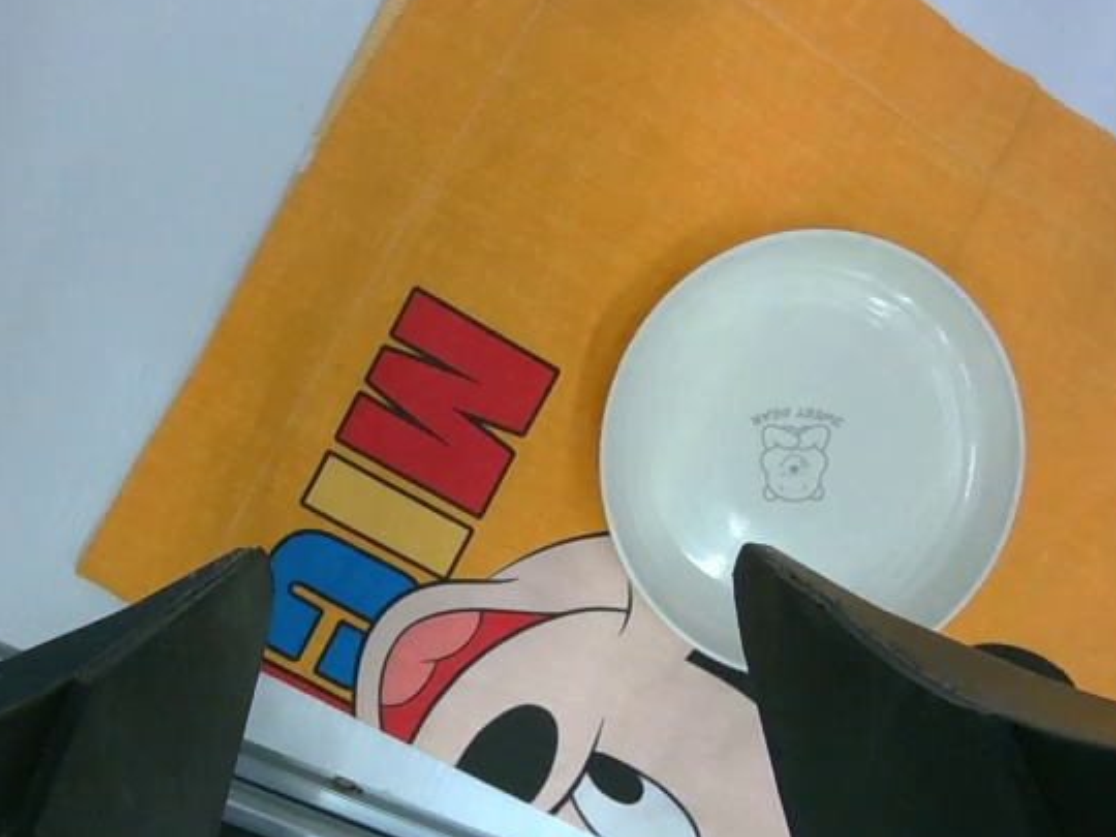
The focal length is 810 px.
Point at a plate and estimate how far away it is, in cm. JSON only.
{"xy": [813, 399], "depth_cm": 37.3}
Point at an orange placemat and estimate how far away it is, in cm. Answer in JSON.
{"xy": [556, 137], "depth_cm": 35.4}
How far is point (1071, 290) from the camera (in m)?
0.39
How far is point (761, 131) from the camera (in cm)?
36.5
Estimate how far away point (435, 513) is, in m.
0.36
